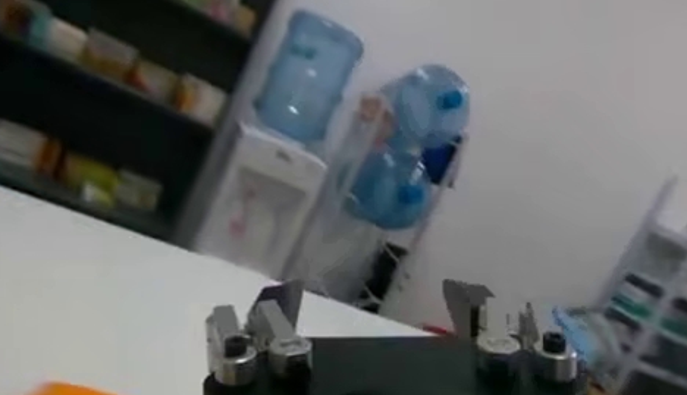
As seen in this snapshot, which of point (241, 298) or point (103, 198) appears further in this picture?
point (103, 198)

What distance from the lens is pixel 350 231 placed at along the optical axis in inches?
80.84

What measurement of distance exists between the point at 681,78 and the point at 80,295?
107.30 inches

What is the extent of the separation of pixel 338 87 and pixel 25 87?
1019mm

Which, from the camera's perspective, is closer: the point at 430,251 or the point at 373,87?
the point at 373,87

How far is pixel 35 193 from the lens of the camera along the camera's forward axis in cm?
142.3

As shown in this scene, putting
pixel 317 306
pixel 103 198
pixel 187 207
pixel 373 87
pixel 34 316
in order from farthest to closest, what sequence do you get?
1. pixel 373 87
2. pixel 187 207
3. pixel 103 198
4. pixel 317 306
5. pixel 34 316

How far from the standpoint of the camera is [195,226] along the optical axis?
1568 mm

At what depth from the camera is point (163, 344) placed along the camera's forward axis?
42.7 centimetres

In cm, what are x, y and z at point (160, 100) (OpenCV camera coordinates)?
(-56.3, -29.9, 148.6)

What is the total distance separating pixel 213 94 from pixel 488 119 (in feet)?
3.913

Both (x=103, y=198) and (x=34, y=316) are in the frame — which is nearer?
(x=34, y=316)

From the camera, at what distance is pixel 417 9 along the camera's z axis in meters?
1.887

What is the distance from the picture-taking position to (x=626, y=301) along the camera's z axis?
95.56 inches

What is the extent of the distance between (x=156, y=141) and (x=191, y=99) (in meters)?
0.286

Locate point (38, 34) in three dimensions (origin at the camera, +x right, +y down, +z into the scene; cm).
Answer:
(-94.7, -50.6, 148.8)

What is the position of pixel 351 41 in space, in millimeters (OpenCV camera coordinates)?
(27, -504, 1542)

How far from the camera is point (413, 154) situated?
1753 mm

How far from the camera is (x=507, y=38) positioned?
2010mm

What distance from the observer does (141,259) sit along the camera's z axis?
0.550 meters

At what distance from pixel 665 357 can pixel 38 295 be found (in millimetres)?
2835

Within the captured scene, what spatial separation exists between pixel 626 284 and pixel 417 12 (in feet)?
5.764

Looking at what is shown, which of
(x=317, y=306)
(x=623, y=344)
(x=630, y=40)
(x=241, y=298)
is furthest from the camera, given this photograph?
(x=623, y=344)
